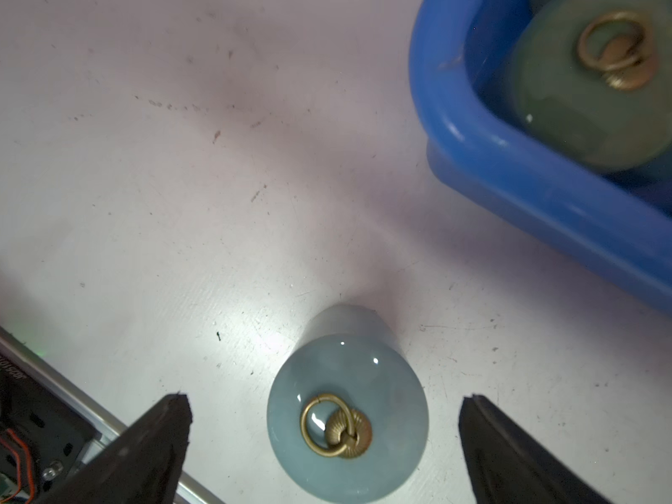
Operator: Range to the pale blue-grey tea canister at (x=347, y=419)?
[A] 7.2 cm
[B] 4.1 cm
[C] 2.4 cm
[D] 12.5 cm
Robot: D
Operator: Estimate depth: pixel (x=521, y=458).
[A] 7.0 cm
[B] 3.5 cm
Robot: A
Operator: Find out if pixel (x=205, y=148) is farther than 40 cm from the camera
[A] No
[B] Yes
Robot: A
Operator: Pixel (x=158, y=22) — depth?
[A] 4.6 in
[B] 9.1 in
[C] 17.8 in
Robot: B
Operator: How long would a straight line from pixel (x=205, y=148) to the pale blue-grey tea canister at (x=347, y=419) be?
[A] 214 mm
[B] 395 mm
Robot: A
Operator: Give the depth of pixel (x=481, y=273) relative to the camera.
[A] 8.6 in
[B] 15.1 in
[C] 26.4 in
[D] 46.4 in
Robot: A
